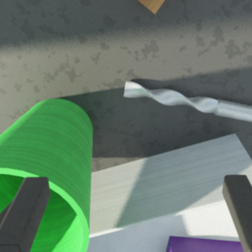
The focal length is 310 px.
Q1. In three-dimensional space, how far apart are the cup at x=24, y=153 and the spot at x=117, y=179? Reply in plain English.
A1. Between the cup at x=24, y=153 and the spot at x=117, y=179, the distance is 11.0 cm.

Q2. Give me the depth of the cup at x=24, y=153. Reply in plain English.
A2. Judging by eye, the cup at x=24, y=153 is 15.5 cm from the camera.

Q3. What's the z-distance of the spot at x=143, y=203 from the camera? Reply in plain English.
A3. The camera is separated from the spot at x=143, y=203 by 21.6 cm.

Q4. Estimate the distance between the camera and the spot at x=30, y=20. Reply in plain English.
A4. Judging by eye, the spot at x=30, y=20 is 22.0 cm from the camera.

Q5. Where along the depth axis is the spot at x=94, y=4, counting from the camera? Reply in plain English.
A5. The spot at x=94, y=4 is at a depth of 21.4 cm.

